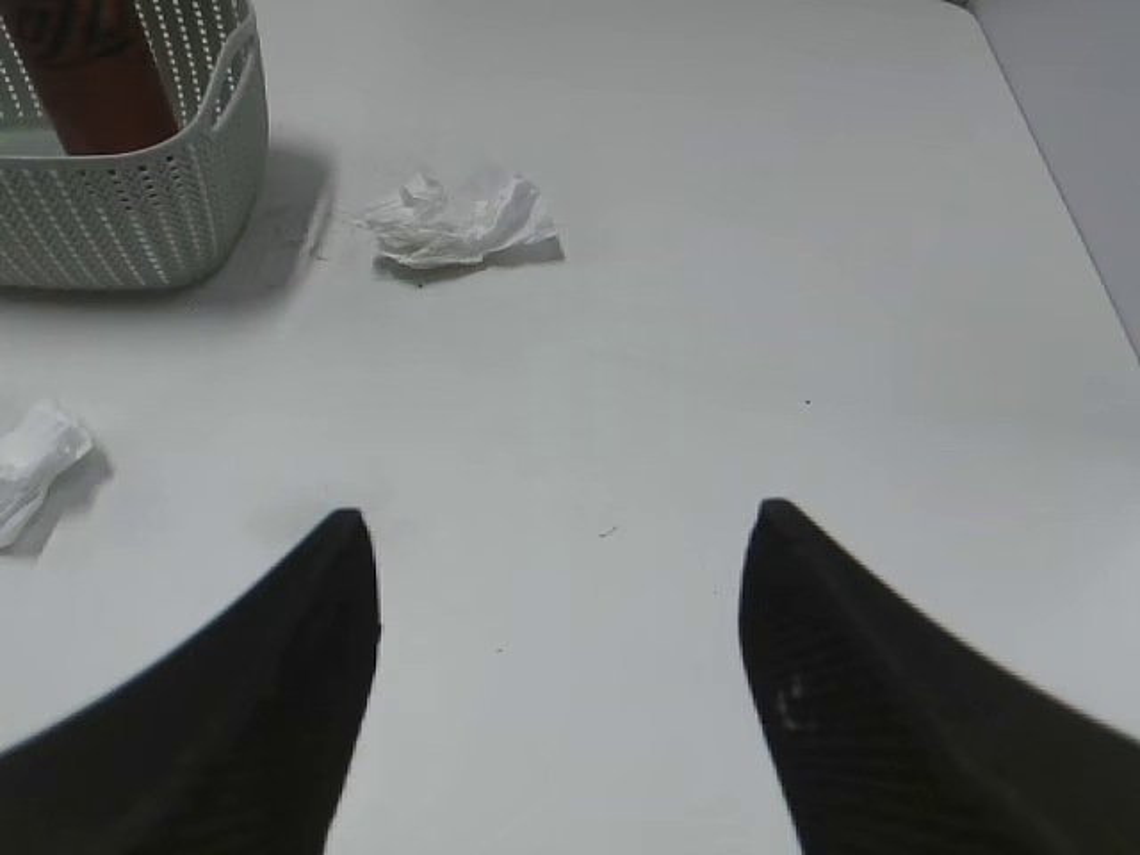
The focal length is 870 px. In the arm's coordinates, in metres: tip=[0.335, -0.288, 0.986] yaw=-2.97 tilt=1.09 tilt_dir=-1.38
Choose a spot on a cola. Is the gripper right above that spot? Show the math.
Cola: at (98, 70)
Going straight down, the gripper lands: below the image
Offset right in the image ≈ -0.198 m
Offset up in the image ≈ 0.292 m
Image right, in the arm's axes = (cos(yaw), sin(yaw)) = (cos(-2.97), sin(-2.97)) = (-0.985, -0.171)
Image up, in the arm's axes = (-sin(yaw), cos(yaw)) = (0.171, -0.985)
Move = offset right × image right + offset up × image up = -0.198 × (-0.985, -0.171) + 0.292 × (0.171, -0.985) = (0.245, -0.254) m
Target = tip + move = (0.335, -0.288) + (0.245, -0.254) = (0.580, -0.542) m
Length of the move = √(0.245² + (-0.254)²) = 0.353 m
Lined up (within 0.02 m)? 0.353 ≥ 0.02, so no
